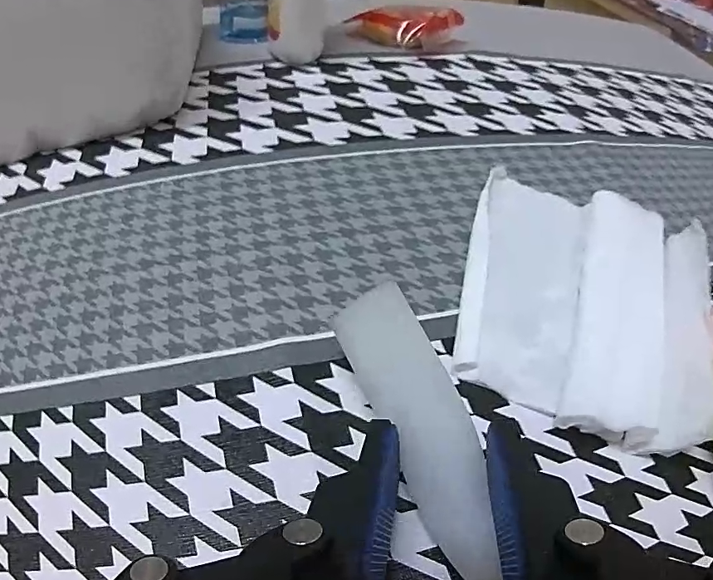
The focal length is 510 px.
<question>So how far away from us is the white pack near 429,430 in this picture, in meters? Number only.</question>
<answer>0.128</answer>
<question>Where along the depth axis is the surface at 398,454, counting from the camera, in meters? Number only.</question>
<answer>0.116</answer>
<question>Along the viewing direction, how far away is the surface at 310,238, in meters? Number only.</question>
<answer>0.197</answer>
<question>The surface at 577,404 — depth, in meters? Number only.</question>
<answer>0.135</answer>
